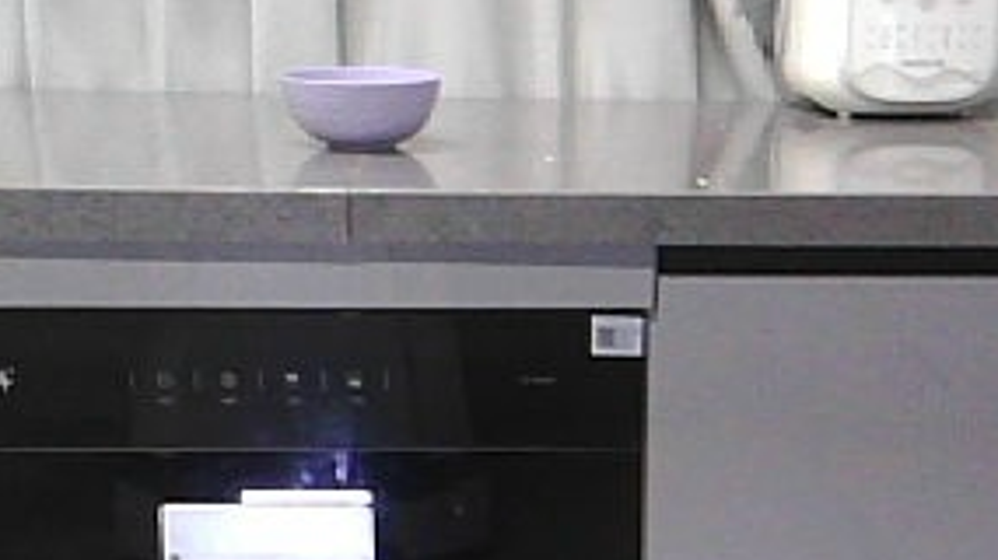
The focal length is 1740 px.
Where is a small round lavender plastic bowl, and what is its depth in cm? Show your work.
Position in the image: (344, 106)
Endpoints: (288, 108), (432, 108)
Apparent span = 432 - 288 = 144 px
True span ~ 11.5 cm
Depth = focal length * true span / apparent span = 1740 * 11.5 / 144 = 139.0 cm
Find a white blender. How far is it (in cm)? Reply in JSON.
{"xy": [887, 29], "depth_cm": 164.1}
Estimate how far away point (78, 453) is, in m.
1.317
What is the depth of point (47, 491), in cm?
132.5
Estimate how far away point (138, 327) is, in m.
1.286
